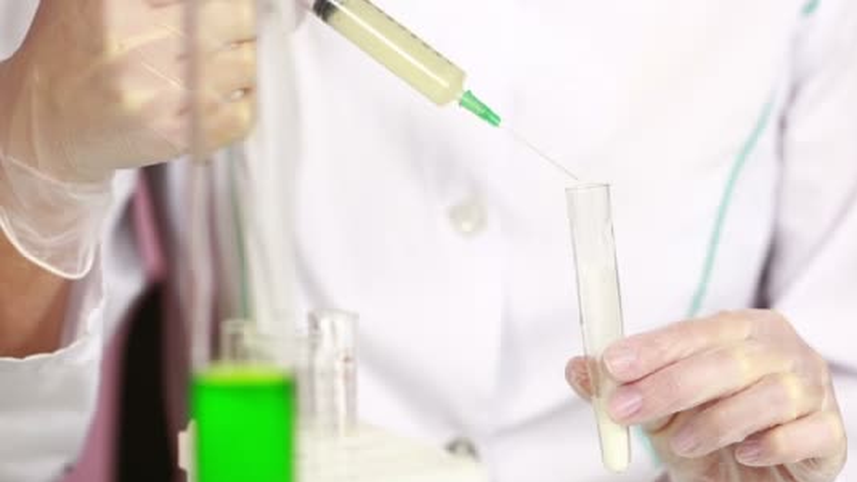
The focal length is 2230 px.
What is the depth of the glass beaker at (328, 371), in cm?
71.9
